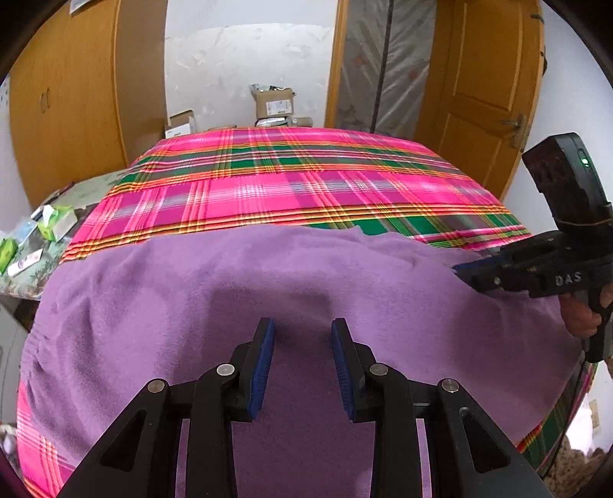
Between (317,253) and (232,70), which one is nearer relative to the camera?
(317,253)

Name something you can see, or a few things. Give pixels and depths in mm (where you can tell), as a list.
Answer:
- purple garment (268, 276): 149 mm
- wooden wardrobe (69, 107)
- wooden door (483, 96)

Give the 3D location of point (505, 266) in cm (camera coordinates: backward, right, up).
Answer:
(-12.7, 14.6, -0.2)

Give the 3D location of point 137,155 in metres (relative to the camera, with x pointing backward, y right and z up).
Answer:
(-0.782, -0.755, 0.484)

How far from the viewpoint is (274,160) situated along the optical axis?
365 mm

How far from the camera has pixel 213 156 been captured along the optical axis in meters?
0.37

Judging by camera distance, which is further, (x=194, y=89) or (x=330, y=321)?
(x=194, y=89)

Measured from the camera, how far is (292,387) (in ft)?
0.37

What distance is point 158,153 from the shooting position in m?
0.38

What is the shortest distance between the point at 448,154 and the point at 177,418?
1723mm

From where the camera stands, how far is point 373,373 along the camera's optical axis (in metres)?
0.07

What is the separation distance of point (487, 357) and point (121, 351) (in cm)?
25.1

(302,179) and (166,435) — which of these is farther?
(302,179)

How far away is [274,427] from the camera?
0.10 m

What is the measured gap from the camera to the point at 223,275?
0.469 ft

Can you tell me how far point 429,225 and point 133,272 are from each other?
31.4 cm

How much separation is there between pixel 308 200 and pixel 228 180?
0.12 m

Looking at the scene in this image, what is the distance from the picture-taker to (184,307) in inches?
5.05
